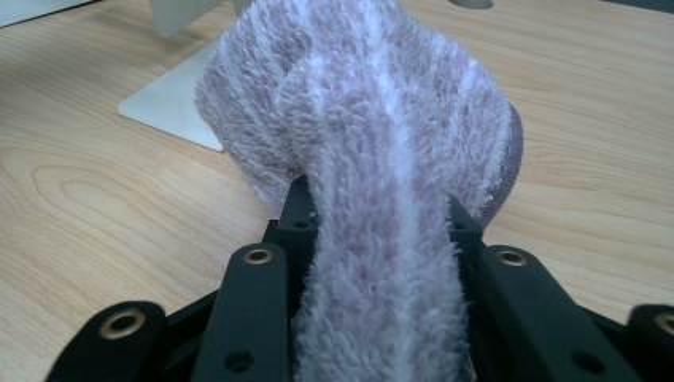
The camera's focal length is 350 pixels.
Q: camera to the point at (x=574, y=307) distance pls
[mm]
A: 57 mm
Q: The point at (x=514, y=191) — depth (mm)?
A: 184 mm
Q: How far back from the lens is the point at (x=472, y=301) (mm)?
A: 73 mm
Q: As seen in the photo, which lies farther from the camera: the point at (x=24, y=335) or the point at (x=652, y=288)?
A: The point at (x=652, y=288)
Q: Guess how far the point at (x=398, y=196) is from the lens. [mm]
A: 73 mm
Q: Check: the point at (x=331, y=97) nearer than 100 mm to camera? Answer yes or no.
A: Yes
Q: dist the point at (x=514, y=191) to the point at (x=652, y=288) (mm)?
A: 69 mm
